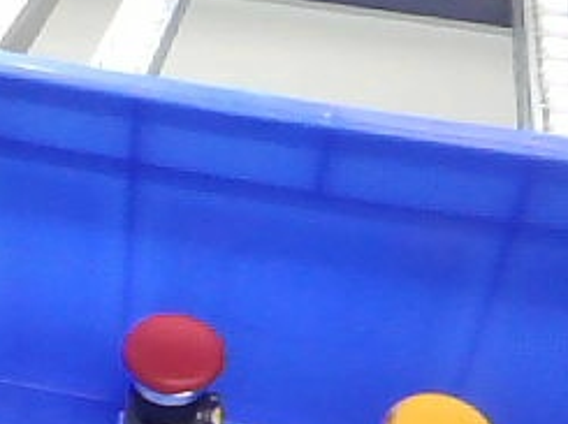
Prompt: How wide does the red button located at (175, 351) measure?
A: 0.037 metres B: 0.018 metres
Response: A

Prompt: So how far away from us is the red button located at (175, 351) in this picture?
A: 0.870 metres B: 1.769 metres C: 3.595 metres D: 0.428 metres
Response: D

